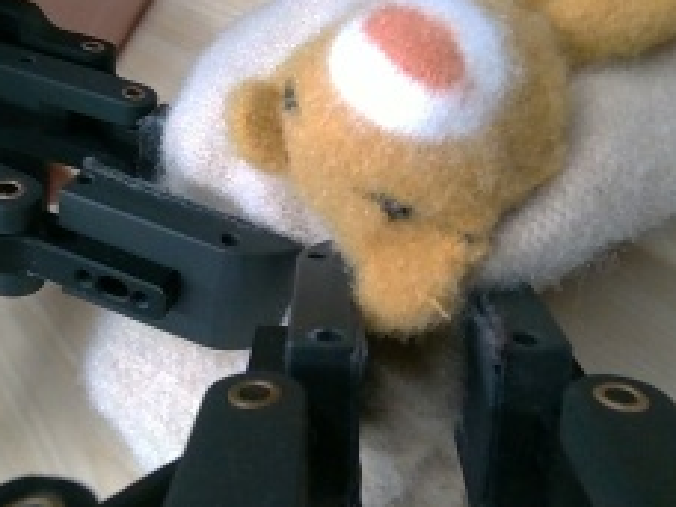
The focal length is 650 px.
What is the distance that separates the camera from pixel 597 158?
81 mm

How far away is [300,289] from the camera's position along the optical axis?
82 mm

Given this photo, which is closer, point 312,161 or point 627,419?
point 627,419

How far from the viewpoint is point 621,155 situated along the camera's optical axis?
0.265 ft

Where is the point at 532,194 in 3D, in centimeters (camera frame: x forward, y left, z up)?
(8.2, -2.5, 0.8)

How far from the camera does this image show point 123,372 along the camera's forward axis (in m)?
0.121

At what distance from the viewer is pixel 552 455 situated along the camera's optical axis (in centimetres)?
7.4

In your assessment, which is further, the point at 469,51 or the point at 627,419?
the point at 469,51

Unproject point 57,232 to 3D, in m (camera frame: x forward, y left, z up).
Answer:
(0.107, 0.047, 0.003)

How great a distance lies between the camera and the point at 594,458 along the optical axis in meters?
0.059

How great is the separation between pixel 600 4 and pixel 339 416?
0.060 m

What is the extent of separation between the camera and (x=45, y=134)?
0.465 ft

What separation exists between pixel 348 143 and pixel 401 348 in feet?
0.098

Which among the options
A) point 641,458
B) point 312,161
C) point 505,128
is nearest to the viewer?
point 641,458

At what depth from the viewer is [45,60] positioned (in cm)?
13.8

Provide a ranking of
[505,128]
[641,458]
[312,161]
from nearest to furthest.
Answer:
[641,458]
[505,128]
[312,161]

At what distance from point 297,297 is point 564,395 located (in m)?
0.033

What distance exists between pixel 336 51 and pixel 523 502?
0.065 metres

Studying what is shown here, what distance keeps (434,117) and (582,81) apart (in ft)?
0.063

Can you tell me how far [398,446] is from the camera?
0.091m

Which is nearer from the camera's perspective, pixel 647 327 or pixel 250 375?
pixel 250 375

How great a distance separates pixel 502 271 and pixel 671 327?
52 mm

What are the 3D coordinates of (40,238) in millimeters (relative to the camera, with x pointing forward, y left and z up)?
(104, 48, 2)
